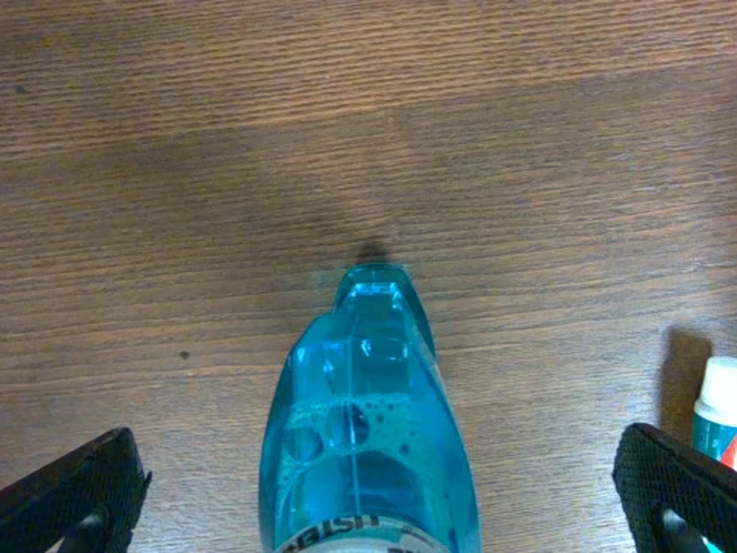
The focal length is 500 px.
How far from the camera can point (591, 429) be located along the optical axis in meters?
0.214

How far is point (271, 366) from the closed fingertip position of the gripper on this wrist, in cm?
13.0

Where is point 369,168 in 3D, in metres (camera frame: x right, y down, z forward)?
(0.000, -0.044, 0.205)

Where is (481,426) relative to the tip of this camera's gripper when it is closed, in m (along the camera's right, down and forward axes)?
(0.047, 0.032, 0.121)

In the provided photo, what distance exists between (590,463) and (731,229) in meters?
0.116

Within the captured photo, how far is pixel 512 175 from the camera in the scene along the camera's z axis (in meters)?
0.202

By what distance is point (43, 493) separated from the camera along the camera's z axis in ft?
0.230

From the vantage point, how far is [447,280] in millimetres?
209

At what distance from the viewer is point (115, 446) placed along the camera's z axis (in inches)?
3.48

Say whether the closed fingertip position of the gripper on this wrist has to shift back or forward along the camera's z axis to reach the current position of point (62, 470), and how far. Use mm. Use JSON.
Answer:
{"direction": "back", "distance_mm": 19}

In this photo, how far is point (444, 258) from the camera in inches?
8.18

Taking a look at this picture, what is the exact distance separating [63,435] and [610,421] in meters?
0.243

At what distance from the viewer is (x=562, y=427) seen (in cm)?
21.4

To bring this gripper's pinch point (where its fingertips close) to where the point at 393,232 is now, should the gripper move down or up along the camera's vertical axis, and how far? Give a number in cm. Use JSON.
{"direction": "up", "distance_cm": 5.2}

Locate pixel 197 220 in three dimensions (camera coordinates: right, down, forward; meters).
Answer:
(-0.071, -0.023, 0.211)

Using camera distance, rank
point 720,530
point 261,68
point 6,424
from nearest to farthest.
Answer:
point 720,530, point 261,68, point 6,424

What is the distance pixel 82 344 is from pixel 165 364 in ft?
0.123

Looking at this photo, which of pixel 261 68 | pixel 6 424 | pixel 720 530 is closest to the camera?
pixel 720 530

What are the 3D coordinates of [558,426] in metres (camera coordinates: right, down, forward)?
(0.083, 0.066, 0.214)

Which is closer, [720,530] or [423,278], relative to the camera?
[720,530]

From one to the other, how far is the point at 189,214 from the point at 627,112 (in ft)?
0.604

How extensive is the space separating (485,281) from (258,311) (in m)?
0.097

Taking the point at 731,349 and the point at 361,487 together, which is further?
the point at 731,349

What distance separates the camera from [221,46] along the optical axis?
20.2 centimetres

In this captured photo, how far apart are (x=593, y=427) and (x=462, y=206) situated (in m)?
0.112

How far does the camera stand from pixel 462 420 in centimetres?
21.6

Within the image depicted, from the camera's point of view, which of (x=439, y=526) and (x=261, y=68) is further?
(x=261, y=68)
